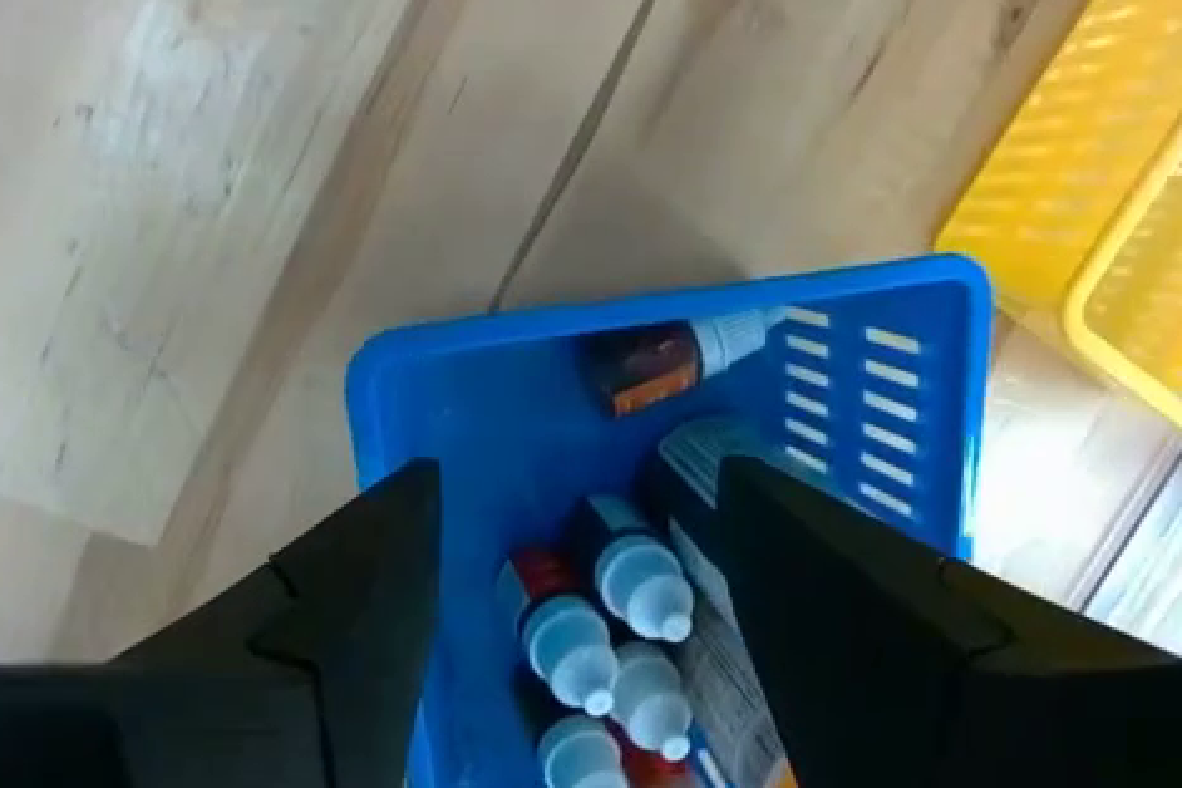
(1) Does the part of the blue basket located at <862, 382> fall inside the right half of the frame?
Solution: Yes.
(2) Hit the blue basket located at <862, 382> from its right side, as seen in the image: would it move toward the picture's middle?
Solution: Yes.
